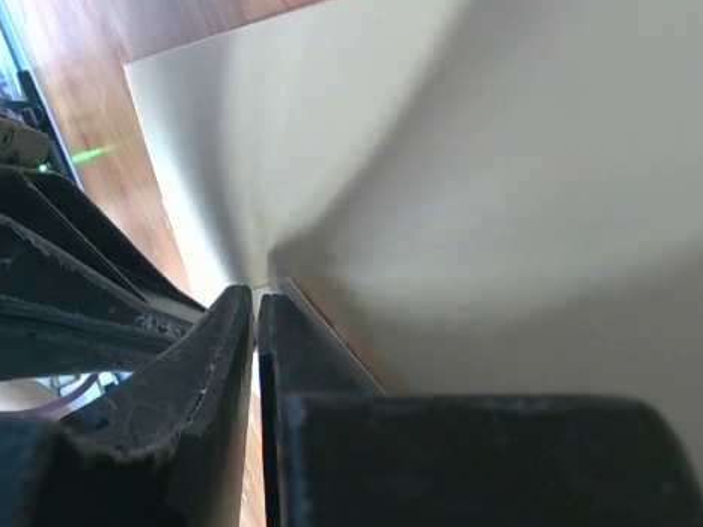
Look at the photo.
**Question:** How far away does point (x=18, y=274) sit from the point where this was shot in cm? Answer in JSON.
**Answer:** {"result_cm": 12.8}

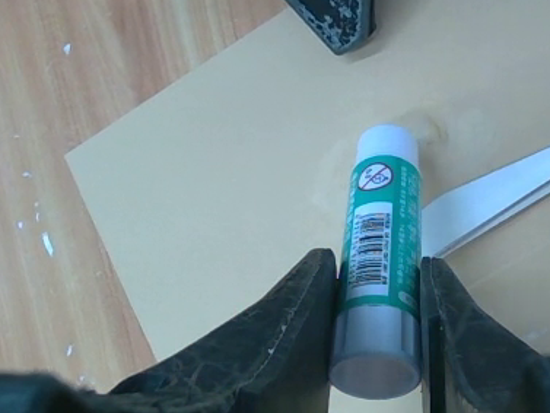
**Question:** How far away does point (x=12, y=79) sit from the point where this was shot in cm? Answer in JSON.
**Answer:** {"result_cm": 25.1}

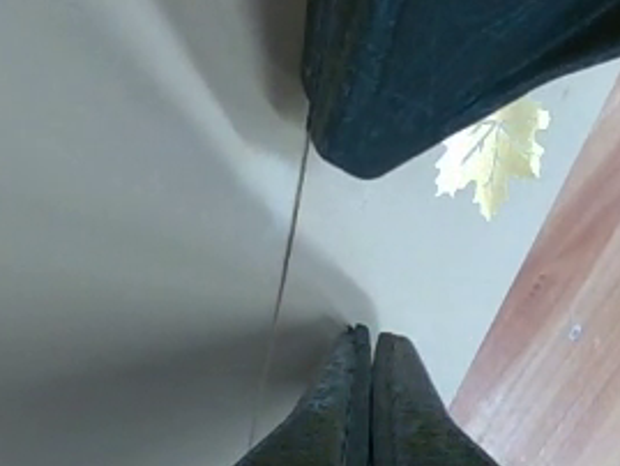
**Question:** How far away does point (x=540, y=10) sit from the point where this was shot in cm? Answer in JSON.
**Answer:** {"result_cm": 11.2}

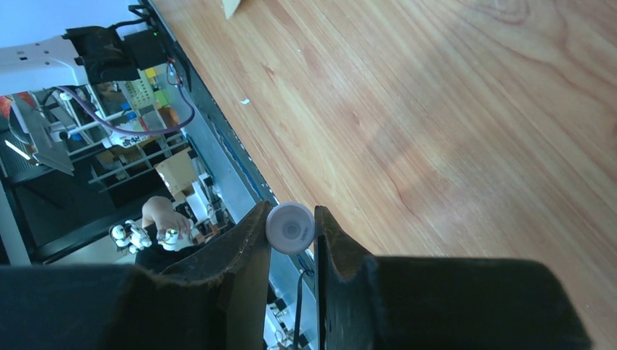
**Question:** How far away does point (x=466, y=151) sit from the point where this was shot in cm? Answer in JSON.
**Answer:** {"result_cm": 13.6}

